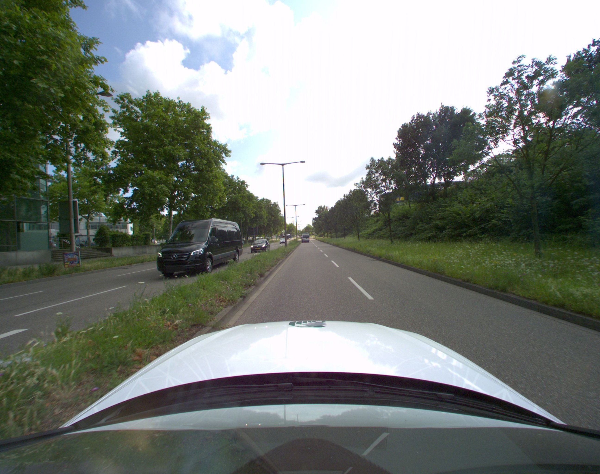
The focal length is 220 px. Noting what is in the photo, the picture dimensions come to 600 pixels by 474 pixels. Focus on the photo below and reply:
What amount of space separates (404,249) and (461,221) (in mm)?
4764

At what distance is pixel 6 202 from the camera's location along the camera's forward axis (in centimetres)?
1195

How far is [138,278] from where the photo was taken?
9.94 m

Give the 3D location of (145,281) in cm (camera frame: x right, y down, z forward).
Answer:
(-646, 182, 911)

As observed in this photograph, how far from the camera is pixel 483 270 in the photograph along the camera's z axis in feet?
21.9

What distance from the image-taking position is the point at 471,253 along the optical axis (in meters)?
11.1

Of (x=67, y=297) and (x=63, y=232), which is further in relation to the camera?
(x=63, y=232)

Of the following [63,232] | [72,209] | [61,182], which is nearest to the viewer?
[61,182]

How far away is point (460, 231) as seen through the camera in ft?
50.2

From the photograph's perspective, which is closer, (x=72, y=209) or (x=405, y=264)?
(x=405, y=264)

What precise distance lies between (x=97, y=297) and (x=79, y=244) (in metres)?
28.9

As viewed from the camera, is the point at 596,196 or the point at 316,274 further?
the point at 596,196

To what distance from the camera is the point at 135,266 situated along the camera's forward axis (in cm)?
1620

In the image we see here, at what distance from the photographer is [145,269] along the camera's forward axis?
44.8 ft

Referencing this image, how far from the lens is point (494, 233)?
554 inches

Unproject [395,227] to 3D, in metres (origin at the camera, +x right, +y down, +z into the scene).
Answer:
(13.61, -1.17, 33.30)

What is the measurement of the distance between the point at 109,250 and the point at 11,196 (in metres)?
17.0

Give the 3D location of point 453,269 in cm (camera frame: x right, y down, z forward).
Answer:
(516, 116, 776)

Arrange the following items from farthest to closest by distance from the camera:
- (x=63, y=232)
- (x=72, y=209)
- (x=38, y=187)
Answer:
(x=72, y=209), (x=63, y=232), (x=38, y=187)

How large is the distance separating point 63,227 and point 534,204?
36448 millimetres

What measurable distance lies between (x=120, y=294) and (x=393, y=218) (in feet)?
109

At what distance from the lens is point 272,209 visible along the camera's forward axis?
75.7 meters

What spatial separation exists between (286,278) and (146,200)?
843 inches
